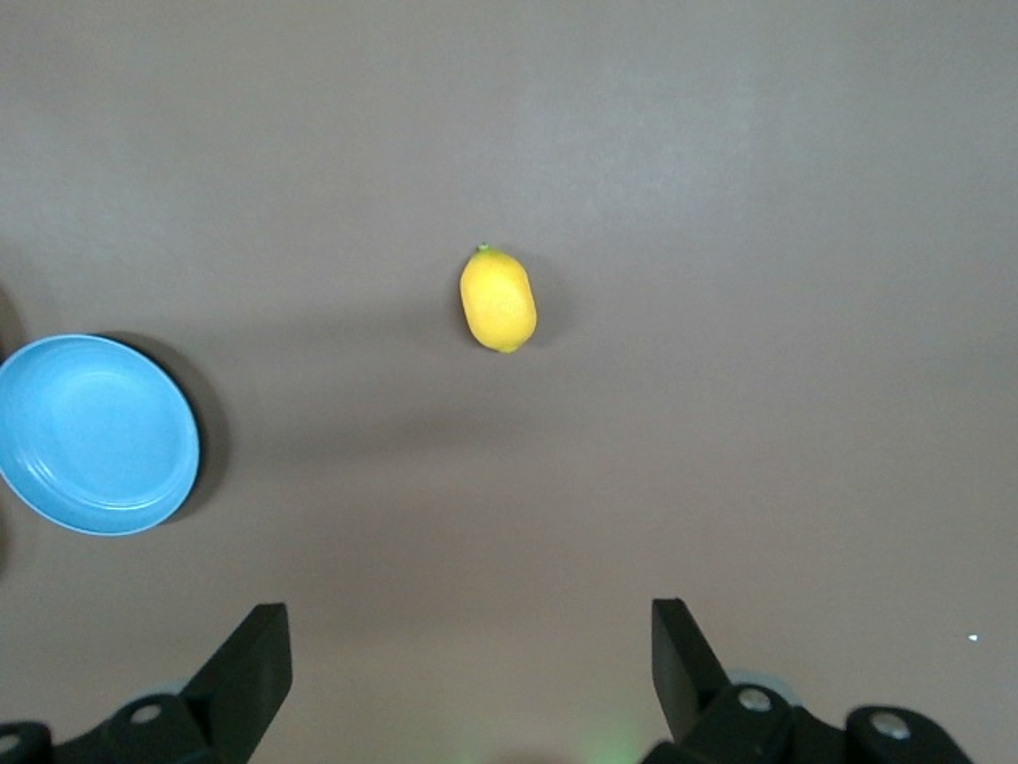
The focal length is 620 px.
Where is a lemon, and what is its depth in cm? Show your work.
Position in the image: (500, 309)
Opposite edges: (483, 245), (511, 351)
Size in the image = sqrt((511 - 483)^2 + (351 - 245)^2) = 110 px
Real size: about 9.3 cm
Distance from the camera = focal length * real size / size in the image = 620 * 9.3 / 110 = 52.4 cm
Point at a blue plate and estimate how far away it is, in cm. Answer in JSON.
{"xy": [97, 425], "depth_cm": 58.1}
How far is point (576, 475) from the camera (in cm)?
59.6
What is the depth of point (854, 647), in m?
0.639
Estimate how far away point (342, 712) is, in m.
0.672
